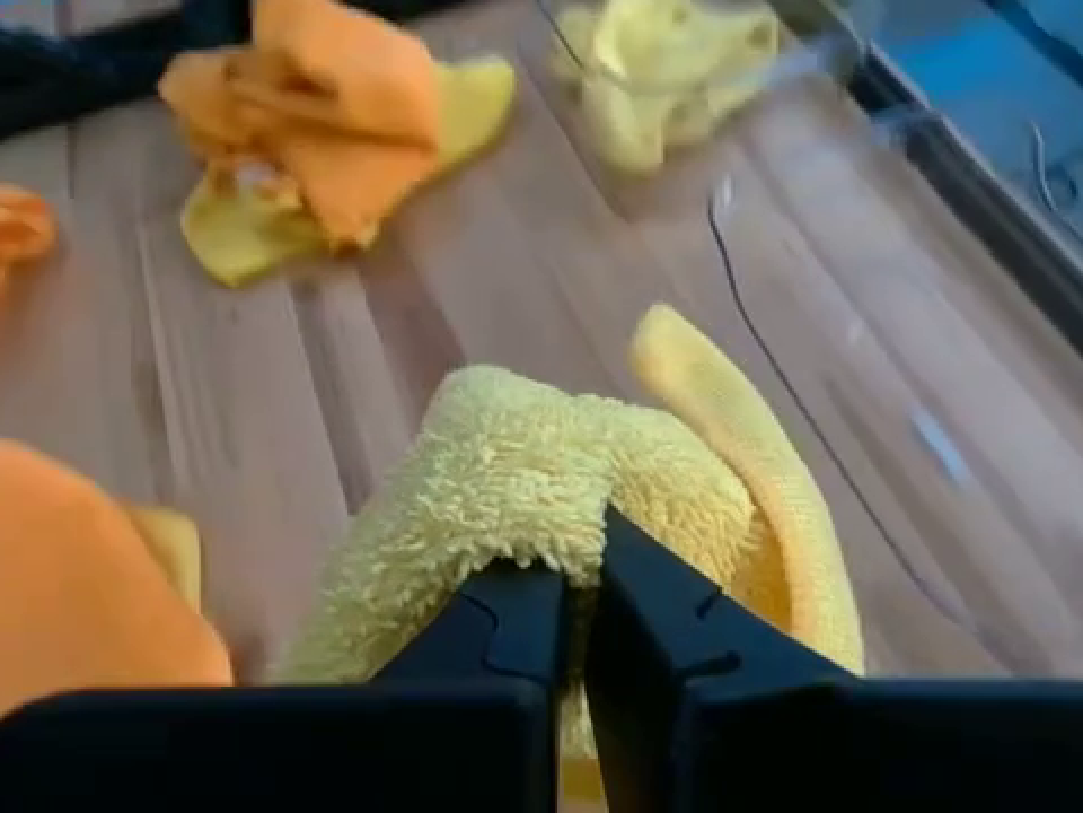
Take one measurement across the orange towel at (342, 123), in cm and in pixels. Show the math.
Physical size ≈ 16.1 cm
Endpoints: (209, 52), (430, 171)
Apparent size = √((430 - 209)² + (171 - 52)²) = 251 px
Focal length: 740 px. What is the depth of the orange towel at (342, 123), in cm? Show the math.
Distance = focal length × physical size / apparent size = 740 × 16.1 / 251 = 47.5 cm
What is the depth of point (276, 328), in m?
0.45
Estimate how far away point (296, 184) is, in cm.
44.9
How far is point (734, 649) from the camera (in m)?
0.06
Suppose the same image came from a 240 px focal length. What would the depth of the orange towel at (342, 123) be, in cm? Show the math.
Distance = focal length × physical size / apparent size = 240 × 16.1 / 251 = 15.4 cm
